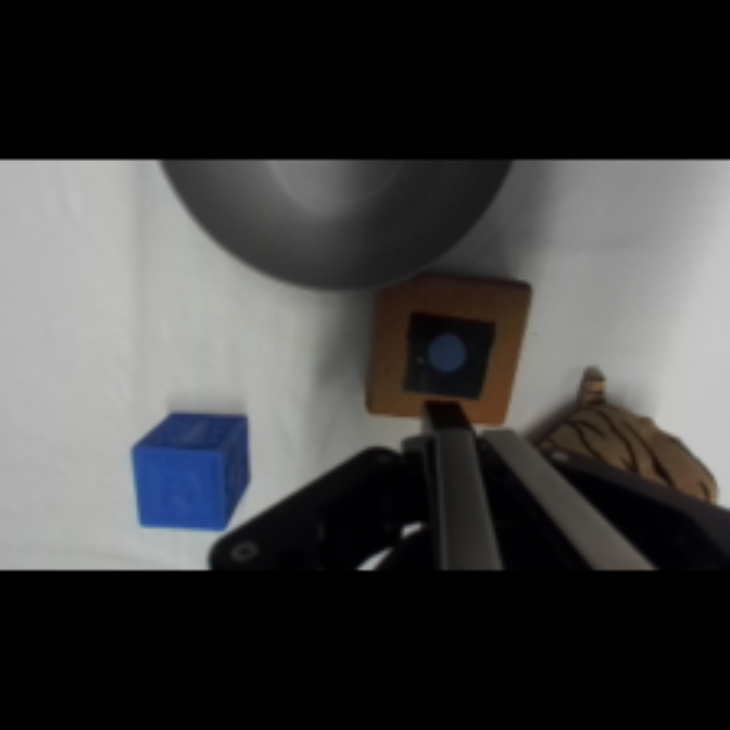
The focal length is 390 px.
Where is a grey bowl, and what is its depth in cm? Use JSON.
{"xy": [317, 223], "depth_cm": 24.8}
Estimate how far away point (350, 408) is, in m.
0.29
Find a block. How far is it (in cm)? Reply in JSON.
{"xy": [435, 337], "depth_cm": 23.8}
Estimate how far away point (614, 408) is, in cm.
26.5
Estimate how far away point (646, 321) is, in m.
0.27
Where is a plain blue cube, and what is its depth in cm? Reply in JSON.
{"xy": [190, 474], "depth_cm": 25.0}
